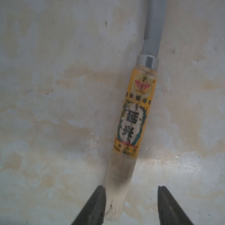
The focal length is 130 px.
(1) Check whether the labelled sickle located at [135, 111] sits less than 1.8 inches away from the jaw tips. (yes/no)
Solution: No.
